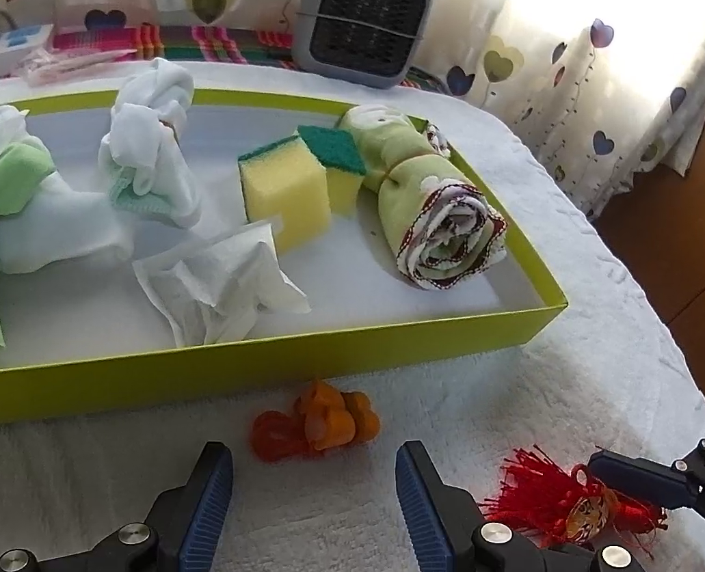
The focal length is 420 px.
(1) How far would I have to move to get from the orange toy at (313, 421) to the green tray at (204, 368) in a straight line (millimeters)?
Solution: 38 mm
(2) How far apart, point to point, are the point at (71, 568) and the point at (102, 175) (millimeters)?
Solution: 131 mm
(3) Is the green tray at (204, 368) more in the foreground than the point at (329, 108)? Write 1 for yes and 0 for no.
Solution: 1
